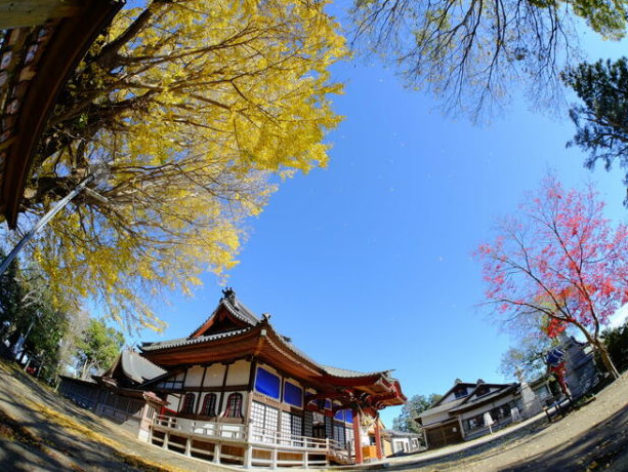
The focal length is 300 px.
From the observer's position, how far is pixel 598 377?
47.4ft

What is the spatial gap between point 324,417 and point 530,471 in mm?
11916

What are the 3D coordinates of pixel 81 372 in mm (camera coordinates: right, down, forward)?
(-25089, 14739, 32604)

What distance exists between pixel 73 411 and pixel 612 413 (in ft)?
50.4

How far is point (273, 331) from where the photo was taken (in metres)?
10.2

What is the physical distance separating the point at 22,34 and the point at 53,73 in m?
0.58

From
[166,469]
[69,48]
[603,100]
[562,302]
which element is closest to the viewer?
[69,48]

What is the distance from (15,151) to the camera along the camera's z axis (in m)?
3.44

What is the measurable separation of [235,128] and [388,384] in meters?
12.7

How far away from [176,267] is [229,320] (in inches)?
282

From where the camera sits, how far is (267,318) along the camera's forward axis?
32.5 feet

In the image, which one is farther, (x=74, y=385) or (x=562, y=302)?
(x=74, y=385)

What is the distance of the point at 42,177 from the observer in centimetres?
629

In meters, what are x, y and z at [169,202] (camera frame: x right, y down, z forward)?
(-3.39, -0.78, 7.06)

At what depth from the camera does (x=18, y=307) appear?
21300 mm

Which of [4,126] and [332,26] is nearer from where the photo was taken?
[4,126]

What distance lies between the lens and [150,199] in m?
6.90

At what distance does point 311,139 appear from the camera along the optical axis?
4676 millimetres

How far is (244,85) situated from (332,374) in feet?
41.4

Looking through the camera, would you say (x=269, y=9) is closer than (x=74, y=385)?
Yes

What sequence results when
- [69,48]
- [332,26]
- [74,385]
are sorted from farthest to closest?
1. [74,385]
2. [332,26]
3. [69,48]

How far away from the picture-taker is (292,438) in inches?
447

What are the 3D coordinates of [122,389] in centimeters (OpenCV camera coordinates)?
(-1000, 799, 1574)
